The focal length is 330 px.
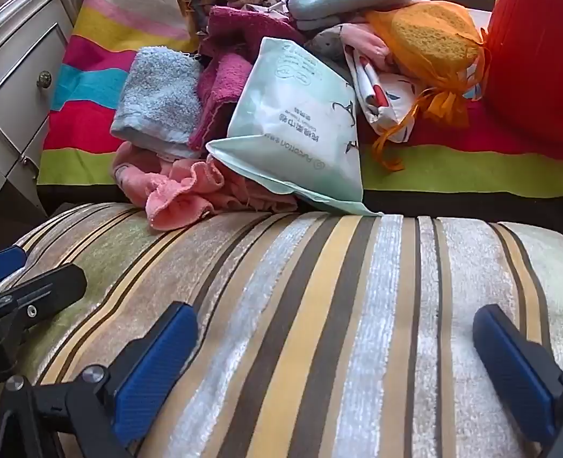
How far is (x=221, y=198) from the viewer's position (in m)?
0.202

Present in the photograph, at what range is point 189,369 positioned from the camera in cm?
10.7

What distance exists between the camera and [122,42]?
399 millimetres

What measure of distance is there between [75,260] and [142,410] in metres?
0.137

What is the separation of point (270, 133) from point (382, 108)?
0.089 metres

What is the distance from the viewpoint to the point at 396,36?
0.230m

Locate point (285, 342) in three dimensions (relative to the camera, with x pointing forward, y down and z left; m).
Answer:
(0.112, 0.039, -0.001)

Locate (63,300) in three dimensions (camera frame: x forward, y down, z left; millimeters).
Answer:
(134, 35, 107)

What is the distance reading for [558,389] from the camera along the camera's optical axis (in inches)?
2.12

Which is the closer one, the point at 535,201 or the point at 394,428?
the point at 394,428

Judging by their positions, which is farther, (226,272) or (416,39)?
(416,39)

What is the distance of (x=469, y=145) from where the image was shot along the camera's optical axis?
233 millimetres

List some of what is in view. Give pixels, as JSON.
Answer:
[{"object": "net", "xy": [433, 35]}]

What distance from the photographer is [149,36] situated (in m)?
0.418

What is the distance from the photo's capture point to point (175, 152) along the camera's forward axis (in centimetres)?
25.8

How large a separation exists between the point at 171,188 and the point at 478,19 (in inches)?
18.05

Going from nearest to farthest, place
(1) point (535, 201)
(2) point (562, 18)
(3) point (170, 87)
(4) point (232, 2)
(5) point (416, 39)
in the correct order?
1. (2) point (562, 18)
2. (1) point (535, 201)
3. (5) point (416, 39)
4. (3) point (170, 87)
5. (4) point (232, 2)

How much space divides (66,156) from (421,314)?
0.397m
